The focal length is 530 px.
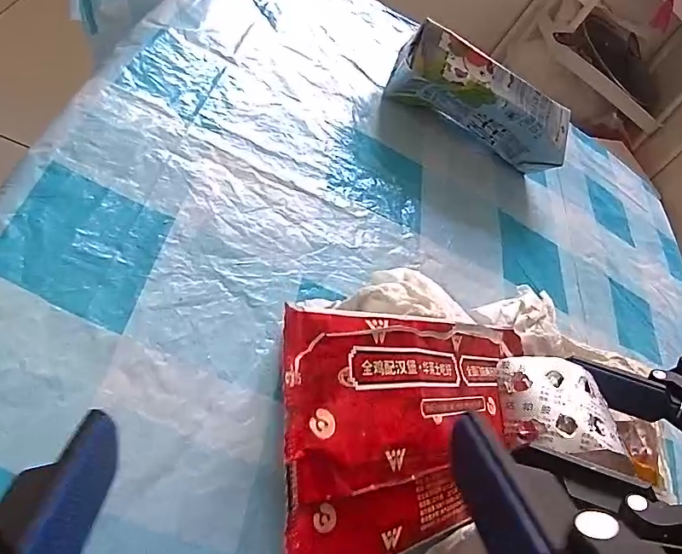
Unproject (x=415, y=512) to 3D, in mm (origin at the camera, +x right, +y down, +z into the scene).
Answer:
(22, 64, 132)

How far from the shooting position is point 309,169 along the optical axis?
0.251 metres

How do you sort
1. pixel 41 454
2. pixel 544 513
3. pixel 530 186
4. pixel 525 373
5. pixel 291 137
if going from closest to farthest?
pixel 544 513, pixel 41 454, pixel 525 373, pixel 291 137, pixel 530 186

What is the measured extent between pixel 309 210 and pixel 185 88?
88 millimetres

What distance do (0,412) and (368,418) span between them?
10.7 centimetres

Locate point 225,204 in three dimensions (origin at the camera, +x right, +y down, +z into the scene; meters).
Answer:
(-0.048, -0.030, 0.214)

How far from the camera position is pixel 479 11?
46.87 inches

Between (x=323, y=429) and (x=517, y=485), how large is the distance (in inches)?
1.81

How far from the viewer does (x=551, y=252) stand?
0.323m

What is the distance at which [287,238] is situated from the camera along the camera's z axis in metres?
0.221

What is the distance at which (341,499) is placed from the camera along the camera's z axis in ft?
0.375

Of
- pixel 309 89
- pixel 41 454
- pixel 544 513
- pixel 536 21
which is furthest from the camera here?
pixel 536 21

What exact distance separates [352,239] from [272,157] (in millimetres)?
55

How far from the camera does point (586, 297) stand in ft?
1.041

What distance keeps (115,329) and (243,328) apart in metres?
0.047

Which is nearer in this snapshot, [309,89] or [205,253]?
[205,253]

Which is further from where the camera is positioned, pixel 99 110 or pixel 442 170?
pixel 442 170

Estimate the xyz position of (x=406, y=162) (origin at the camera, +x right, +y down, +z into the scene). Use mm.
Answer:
(38, -65, 294)

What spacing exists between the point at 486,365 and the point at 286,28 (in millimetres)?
244

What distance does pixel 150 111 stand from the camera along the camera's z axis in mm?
220

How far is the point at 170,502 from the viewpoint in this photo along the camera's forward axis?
14.1 cm

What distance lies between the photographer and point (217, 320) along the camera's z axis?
0.184 metres

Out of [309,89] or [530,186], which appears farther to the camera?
[530,186]
